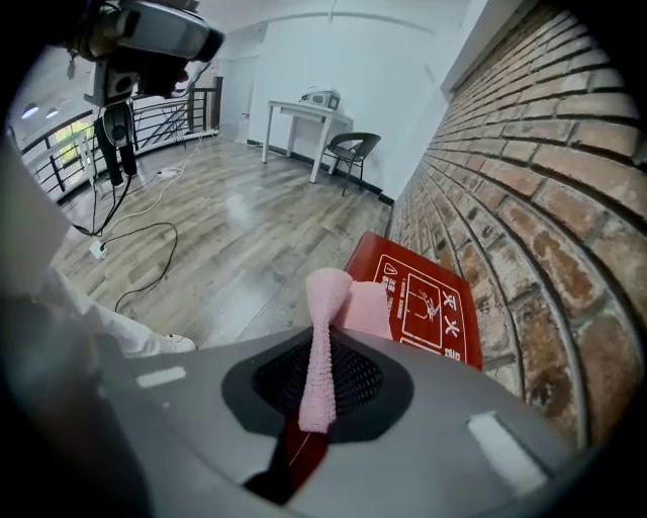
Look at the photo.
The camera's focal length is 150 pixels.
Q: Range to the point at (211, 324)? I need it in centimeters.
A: 49.9 centimetres
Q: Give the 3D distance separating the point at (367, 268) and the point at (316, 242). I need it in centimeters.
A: 82.1 centimetres
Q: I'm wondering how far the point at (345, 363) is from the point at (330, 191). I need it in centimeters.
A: 166.2 centimetres
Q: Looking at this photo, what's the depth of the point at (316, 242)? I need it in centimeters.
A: 98.2 centimetres
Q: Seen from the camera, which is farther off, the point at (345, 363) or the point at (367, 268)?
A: the point at (367, 268)
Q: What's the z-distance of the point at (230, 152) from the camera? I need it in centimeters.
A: 184.5 centimetres
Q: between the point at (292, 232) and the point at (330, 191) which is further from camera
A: the point at (330, 191)
